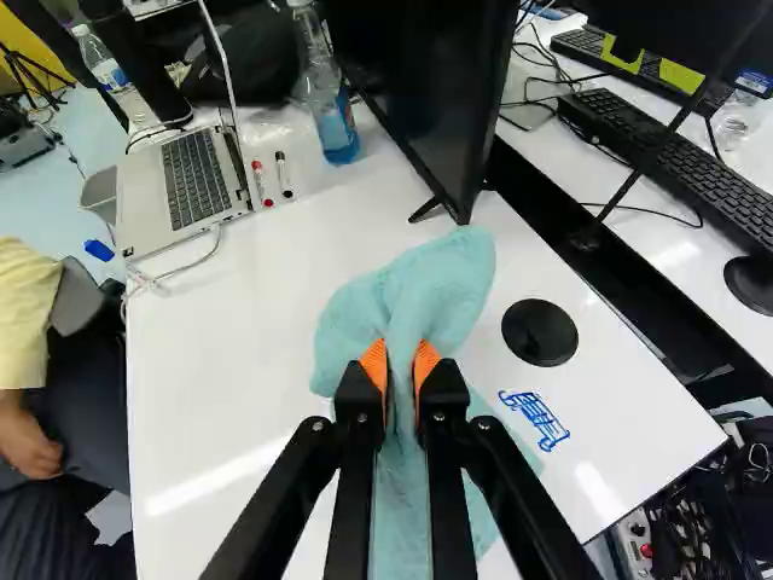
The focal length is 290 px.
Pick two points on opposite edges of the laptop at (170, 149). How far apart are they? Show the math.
Real span ≈ 24.0 cm
Edges: (124, 159), (241, 136)
Apparent span = √((241 − 124)² + (159 − 136)²) = 119 px
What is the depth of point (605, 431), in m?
0.294
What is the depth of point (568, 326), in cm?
35.0
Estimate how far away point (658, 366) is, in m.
0.320
